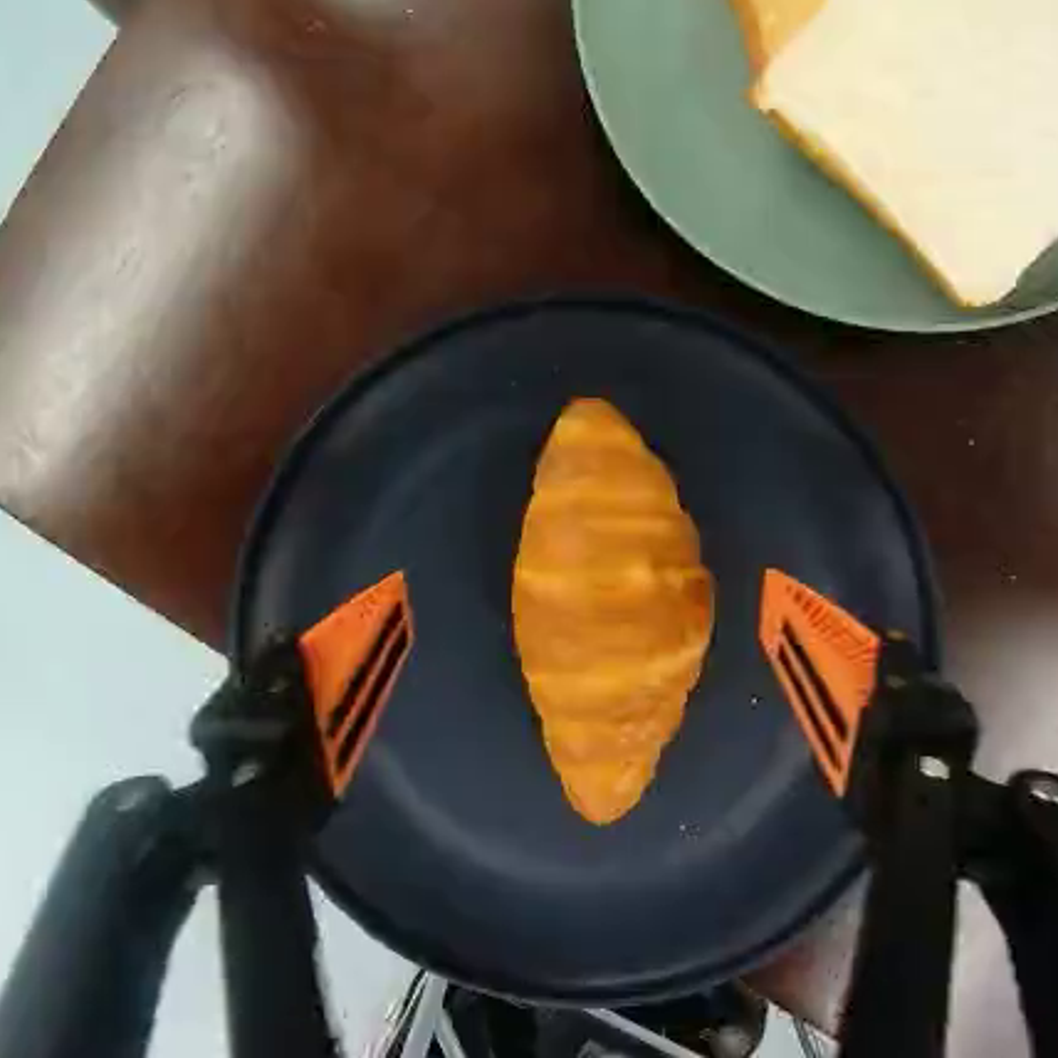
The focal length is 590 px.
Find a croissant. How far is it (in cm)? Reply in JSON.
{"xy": [611, 614], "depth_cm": 17.8}
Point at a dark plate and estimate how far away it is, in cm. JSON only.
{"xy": [438, 861], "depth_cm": 22.2}
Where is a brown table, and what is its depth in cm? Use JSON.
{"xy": [142, 367], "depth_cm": 23.5}
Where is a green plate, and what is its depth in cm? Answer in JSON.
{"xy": [673, 144], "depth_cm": 21.9}
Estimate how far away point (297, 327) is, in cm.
23.4
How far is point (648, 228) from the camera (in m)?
0.230
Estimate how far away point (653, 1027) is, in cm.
82.3
